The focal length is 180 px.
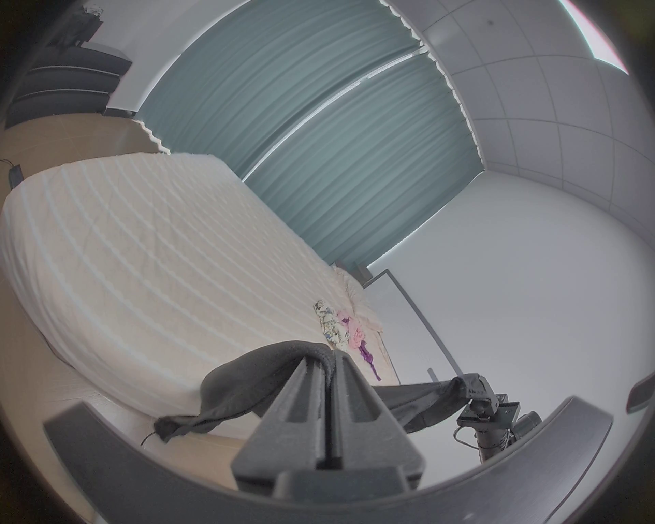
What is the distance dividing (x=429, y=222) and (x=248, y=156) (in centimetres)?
222.1

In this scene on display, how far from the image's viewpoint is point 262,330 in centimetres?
54.6

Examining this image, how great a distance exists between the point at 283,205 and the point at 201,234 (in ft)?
4.312

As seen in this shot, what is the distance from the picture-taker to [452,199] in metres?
2.011

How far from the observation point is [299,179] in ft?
5.523

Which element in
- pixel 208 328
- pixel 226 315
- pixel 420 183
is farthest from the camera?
pixel 420 183

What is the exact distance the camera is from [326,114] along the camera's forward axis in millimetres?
1385

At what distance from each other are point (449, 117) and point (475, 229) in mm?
1377

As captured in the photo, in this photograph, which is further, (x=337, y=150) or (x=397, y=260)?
(x=397, y=260)

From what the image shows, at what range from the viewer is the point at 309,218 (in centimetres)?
190.8

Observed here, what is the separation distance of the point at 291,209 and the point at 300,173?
0.392 m

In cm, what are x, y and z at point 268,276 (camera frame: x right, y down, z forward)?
(-26.8, 6.9, 79.0)

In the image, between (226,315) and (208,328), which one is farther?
(226,315)

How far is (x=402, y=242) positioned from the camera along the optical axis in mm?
2178

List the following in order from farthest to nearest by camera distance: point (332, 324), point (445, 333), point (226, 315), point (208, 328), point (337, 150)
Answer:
point (337, 150) > point (445, 333) > point (332, 324) > point (226, 315) > point (208, 328)

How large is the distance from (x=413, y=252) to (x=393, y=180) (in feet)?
2.828

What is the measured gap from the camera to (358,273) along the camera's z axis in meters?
2.212

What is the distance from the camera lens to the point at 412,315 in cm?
144.6

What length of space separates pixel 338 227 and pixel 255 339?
1.691 m

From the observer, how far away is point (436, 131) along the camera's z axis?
154.9cm

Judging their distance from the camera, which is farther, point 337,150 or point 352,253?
point 352,253

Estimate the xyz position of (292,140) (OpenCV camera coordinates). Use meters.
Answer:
(-0.325, -1.163, 1.472)

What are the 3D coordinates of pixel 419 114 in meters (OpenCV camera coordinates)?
(1.025, -1.620, 1.448)
